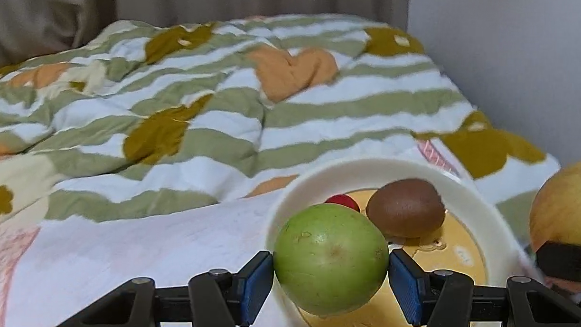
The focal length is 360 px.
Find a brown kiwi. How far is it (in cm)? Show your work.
Position in the image: (407, 207)
Edge pixels: (394, 181), (414, 237)
Size in pixels = sqrt((414 - 394)**2 + (237 - 181)**2) = 59 px
True size ~ 4.8 cm
Depth = focal length * true size / size in pixels = 360 * 4.8 / 59 = 29.3 cm
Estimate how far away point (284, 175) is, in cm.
58.5
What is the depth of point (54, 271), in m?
0.238
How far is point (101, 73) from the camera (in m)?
0.794
